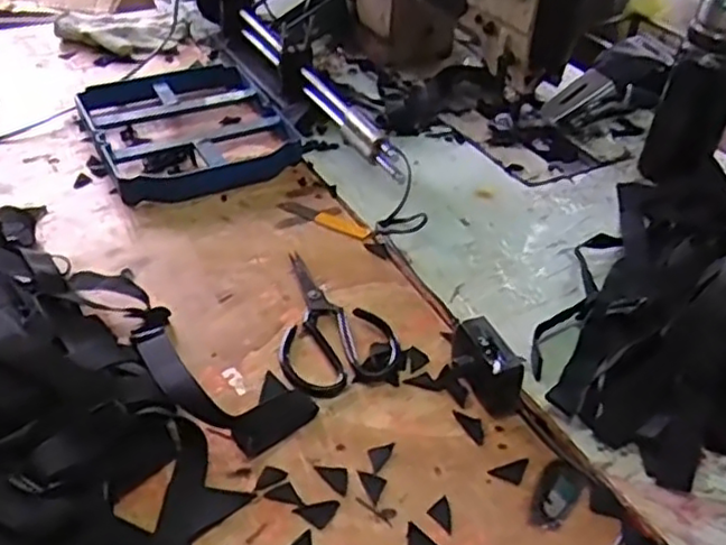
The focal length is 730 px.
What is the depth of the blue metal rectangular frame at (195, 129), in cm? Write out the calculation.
Edge pixels: (95, 151), (284, 117)
Physical span across the line of sight ≈ 23.5 cm
Apparent span = √((284 - 95)² + (151 - 117)²) = 192 px
Depth = focal length × physical span / apparent span = 730 × 23.5 / 192 = 89.3 cm
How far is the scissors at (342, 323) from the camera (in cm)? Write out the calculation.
Edge pixels: (296, 252), (297, 389)
Physical span across the line of sight ≈ 12.6 cm
Apparent span = √((297 - 296)² + (389 - 252)²) = 137 px
Depth = focal length × physical span / apparent span = 730 × 12.6 / 137 = 67.1 cm
